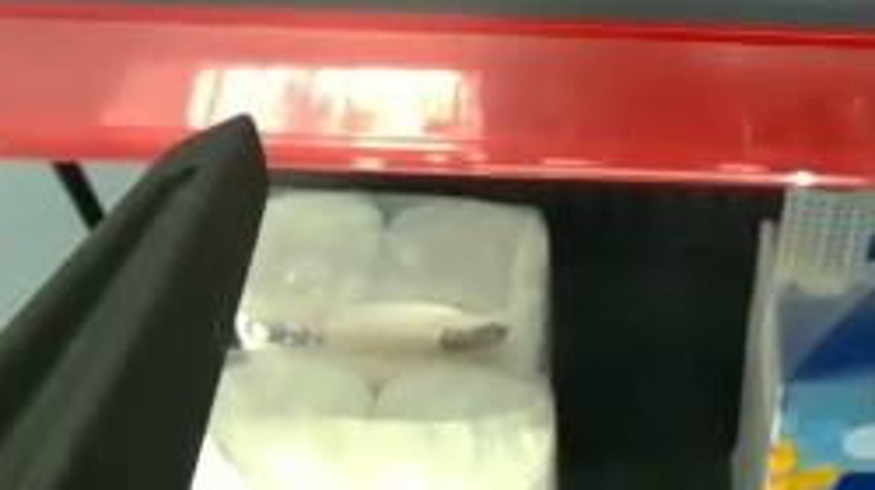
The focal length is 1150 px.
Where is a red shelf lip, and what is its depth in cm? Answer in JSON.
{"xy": [414, 92], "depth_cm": 29.1}
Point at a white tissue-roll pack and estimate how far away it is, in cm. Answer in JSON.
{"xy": [369, 481], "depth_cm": 50.9}
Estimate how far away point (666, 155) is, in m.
0.294
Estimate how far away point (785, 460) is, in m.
0.518
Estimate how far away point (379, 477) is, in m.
0.509
